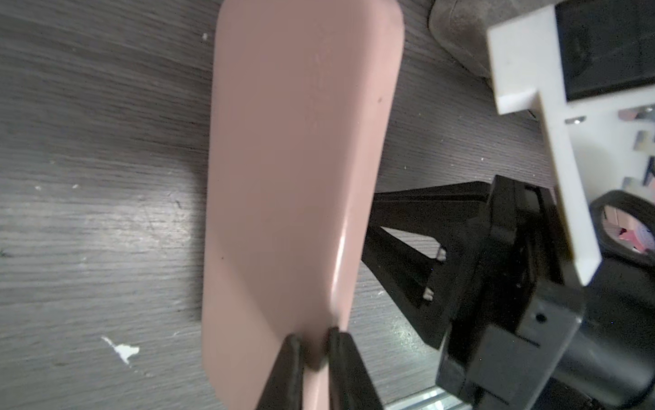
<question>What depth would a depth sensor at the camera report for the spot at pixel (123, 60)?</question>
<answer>approx. 105mm</answer>
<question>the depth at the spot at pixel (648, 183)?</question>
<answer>approx. 114mm</answer>
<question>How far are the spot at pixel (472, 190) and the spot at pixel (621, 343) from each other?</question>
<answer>approx. 69mm</answer>
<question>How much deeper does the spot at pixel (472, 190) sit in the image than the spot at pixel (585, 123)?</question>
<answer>approx. 41mm</answer>
